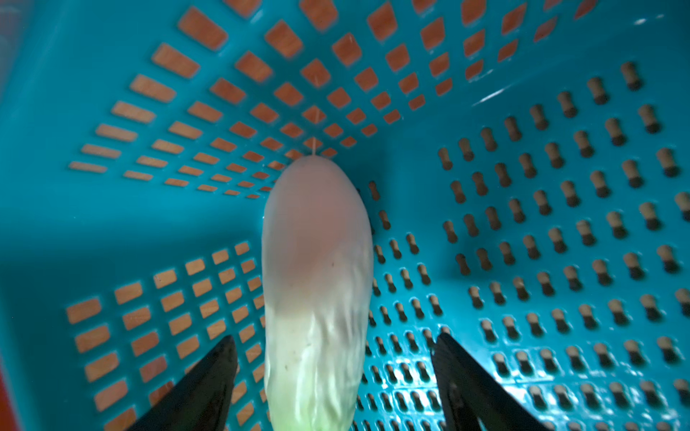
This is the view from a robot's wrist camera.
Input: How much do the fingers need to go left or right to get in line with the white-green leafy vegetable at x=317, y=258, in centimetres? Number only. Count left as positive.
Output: +0.6
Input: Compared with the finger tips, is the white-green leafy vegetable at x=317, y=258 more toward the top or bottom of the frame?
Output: top
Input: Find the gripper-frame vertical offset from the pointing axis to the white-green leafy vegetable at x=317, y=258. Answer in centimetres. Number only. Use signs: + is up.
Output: +2.9
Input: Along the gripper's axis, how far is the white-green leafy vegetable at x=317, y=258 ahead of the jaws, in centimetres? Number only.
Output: 1.4
